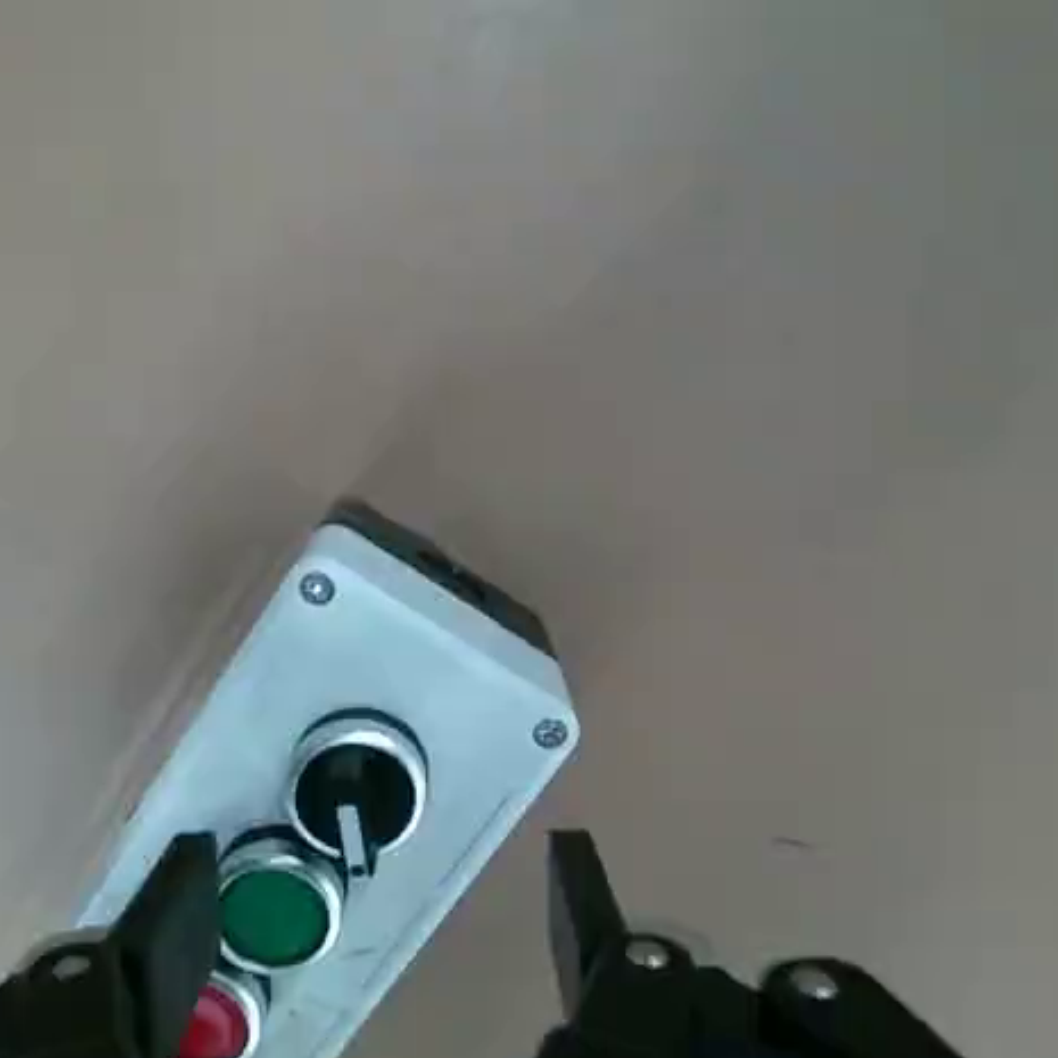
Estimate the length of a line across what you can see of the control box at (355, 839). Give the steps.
True span: about 7.0 cm
Endpoints: (189, 722), (449, 906)
Span in pixels = sqrt((449 - 189)^2 + (906 - 722)^2) = 319 px
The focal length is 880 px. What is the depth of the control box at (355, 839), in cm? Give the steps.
Depth = focal length * true span / span in pixels = 880 * 7.0 / 319 = 19.3 cm
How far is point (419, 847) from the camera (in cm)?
18.9
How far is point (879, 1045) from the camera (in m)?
0.087
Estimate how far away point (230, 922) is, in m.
0.182
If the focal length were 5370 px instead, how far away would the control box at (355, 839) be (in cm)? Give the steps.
Depth = focal length * true span / span in pixels = 5370 * 7.0 / 319 = 117.8 cm
